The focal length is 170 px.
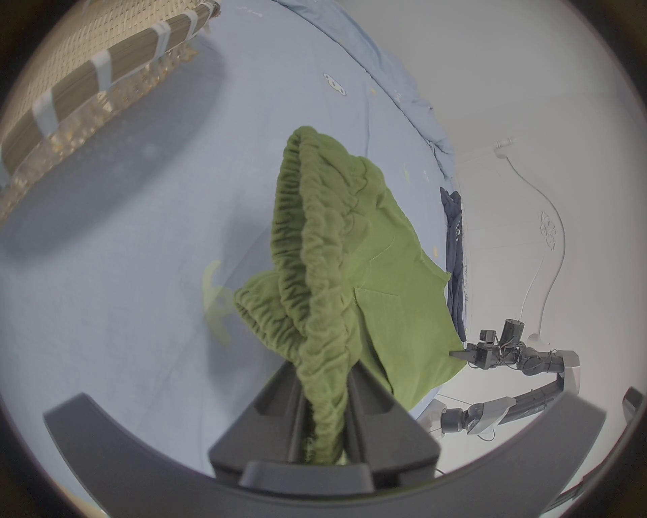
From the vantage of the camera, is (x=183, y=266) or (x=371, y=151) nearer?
(x=183, y=266)

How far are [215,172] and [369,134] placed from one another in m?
0.27

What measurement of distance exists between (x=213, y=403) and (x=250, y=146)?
7.84 inches

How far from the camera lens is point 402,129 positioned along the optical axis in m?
0.40

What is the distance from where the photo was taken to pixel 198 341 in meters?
0.09

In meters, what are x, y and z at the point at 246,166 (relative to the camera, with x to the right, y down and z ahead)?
(-0.061, -0.073, 0.121)

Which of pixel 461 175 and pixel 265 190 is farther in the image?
pixel 461 175

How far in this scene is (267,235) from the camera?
131 mm

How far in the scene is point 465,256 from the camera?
2.840 ft

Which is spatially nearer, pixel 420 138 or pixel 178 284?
pixel 178 284

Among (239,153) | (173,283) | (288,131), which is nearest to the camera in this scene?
(173,283)

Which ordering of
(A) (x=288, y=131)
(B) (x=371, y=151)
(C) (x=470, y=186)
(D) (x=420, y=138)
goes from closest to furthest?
(A) (x=288, y=131) → (B) (x=371, y=151) → (D) (x=420, y=138) → (C) (x=470, y=186)

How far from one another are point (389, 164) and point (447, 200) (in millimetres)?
474

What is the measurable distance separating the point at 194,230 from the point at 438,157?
3.305 ft

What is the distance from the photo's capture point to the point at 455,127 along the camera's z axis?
43.63 inches

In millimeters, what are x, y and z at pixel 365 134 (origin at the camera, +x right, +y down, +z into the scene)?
(71, -210, 249)

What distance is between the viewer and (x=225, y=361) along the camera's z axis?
0.10m

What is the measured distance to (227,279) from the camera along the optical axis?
0.11 metres

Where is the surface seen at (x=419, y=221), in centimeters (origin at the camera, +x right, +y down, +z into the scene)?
(21.9, -8.7, 36.1)

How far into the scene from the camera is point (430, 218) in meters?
0.43

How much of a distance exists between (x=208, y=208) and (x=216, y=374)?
0.372ft

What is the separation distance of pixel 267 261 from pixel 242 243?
2.3 centimetres

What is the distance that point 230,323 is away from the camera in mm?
106
